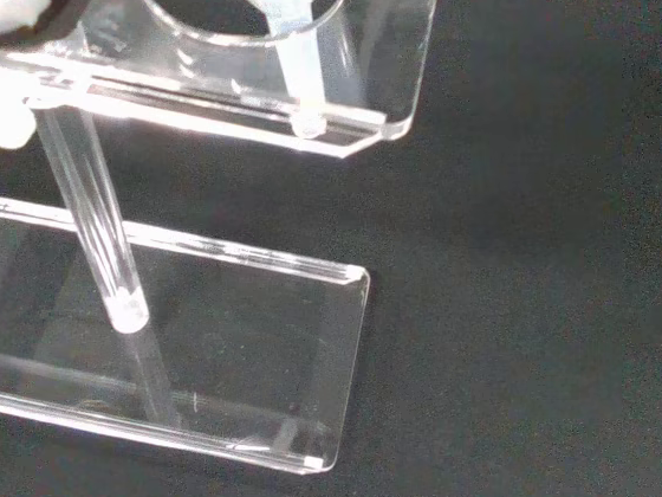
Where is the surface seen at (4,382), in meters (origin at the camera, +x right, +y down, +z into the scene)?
(-0.134, 0.055, 0.297)

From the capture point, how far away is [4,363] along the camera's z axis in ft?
0.99

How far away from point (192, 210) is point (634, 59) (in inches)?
11.06

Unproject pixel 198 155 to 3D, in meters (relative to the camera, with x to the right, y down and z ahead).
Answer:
(-0.069, -0.048, 0.374)

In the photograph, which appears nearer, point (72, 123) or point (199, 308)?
point (72, 123)

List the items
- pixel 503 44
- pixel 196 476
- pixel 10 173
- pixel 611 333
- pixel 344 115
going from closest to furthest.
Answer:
pixel 344 115, pixel 196 476, pixel 611 333, pixel 10 173, pixel 503 44

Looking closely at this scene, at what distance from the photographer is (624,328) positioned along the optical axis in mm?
336

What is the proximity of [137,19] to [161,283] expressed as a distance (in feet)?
0.61

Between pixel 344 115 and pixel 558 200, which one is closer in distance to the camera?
pixel 344 115

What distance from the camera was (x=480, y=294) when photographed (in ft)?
1.12

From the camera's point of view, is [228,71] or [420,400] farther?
[420,400]

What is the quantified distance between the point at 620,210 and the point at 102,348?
0.860 feet

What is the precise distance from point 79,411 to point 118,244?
7.6cm

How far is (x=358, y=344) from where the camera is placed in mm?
320

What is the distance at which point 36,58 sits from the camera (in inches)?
5.88

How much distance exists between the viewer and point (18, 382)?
29.7 cm

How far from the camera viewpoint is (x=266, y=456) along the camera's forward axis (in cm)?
28.9

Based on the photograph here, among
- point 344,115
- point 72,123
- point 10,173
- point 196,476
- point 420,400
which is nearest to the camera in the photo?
point 344,115

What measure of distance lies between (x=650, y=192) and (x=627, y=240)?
3.8 cm

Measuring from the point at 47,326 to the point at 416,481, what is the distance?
0.553 feet

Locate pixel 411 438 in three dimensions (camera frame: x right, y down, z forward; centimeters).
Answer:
(3.3, 7.8, 29.9)

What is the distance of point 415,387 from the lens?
311mm

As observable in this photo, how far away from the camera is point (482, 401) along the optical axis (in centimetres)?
31.0
